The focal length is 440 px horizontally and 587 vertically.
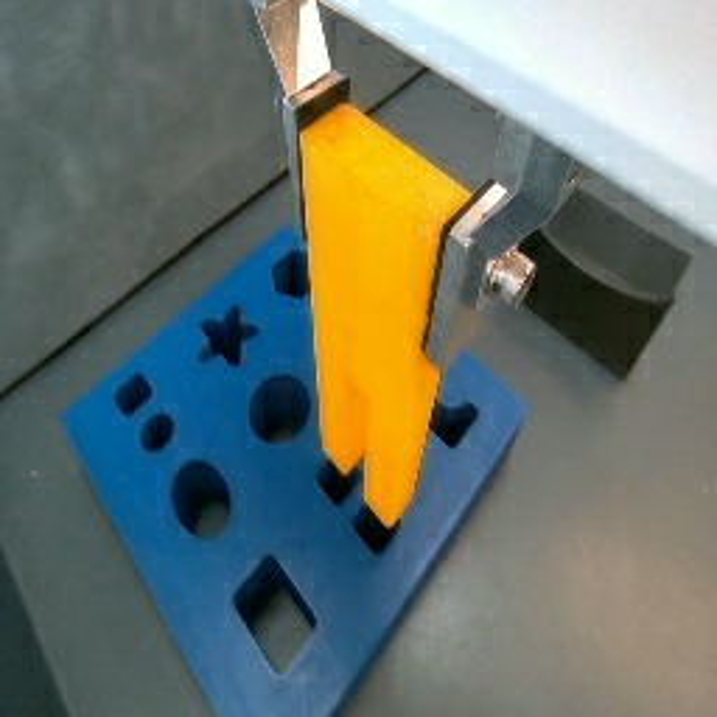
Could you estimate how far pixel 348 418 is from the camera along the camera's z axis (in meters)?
0.211

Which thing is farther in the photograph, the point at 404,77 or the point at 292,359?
the point at 404,77

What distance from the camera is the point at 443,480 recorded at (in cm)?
27.1

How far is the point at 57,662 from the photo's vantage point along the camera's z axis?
0.271 meters

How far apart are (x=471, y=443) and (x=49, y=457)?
0.317 m

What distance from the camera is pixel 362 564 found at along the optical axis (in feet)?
0.815

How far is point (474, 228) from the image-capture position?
0.107m

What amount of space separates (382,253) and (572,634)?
9.77 inches

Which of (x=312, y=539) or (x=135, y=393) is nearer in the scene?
(x=312, y=539)

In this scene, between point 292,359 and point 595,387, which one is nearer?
point 292,359

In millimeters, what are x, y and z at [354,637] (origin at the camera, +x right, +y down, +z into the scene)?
(2, 109, 231)

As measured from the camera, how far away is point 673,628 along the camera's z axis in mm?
274

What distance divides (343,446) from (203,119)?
33.6 cm

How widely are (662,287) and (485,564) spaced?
0.853 feet

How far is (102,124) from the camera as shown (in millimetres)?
393

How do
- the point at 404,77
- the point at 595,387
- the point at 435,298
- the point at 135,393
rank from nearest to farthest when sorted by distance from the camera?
1. the point at 435,298
2. the point at 135,393
3. the point at 595,387
4. the point at 404,77

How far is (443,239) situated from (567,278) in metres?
0.289

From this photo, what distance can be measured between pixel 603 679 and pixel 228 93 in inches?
19.23

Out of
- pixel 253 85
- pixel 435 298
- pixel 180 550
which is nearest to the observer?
pixel 435 298

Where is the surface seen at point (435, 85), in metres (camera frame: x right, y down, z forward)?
(0.114, -0.276, 0.582)

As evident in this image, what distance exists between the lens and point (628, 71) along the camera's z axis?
64mm

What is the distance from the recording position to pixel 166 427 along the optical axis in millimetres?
303

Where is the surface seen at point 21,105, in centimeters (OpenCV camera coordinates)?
(-27.4, -16.0, 36.2)
